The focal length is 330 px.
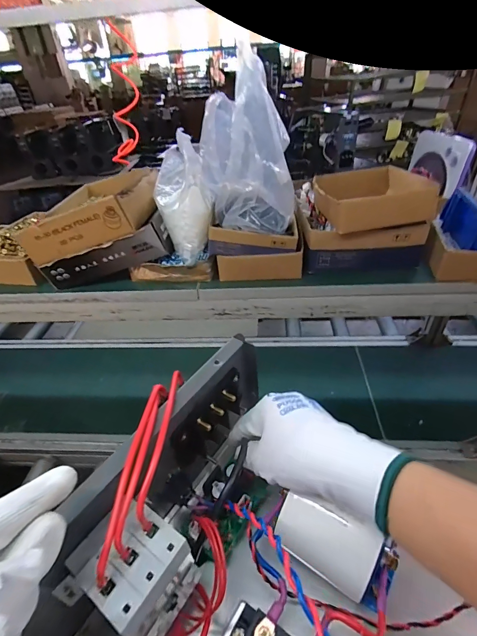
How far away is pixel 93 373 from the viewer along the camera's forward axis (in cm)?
100.9

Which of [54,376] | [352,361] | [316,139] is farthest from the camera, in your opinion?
[316,139]

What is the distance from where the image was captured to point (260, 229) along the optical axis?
461 mm

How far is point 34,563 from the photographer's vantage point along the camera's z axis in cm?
15.2

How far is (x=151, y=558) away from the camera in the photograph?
0.20 m

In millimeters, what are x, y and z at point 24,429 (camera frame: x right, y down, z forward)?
(-542, 283, 837)

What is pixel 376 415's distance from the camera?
2.552ft

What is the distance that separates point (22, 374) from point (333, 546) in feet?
3.60

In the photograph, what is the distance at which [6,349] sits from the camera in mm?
1108

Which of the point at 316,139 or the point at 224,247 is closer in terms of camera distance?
the point at 224,247

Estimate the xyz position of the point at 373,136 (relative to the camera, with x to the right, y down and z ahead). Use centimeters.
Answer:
(97.9, -131.4, 239.0)

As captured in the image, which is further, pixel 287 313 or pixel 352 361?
pixel 352 361

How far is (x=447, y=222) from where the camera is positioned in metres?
0.53

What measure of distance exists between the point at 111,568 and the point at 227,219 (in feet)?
1.32

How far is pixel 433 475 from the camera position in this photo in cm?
19.0

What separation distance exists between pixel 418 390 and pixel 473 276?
511mm

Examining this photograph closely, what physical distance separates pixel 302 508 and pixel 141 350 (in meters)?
0.87

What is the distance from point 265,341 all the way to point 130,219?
0.61 m

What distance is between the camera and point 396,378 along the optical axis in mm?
1003

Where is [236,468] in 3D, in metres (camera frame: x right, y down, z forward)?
(-0.002, 0.125, 0.274)

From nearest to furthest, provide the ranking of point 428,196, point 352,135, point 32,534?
point 32,534
point 428,196
point 352,135

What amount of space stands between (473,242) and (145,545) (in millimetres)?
507
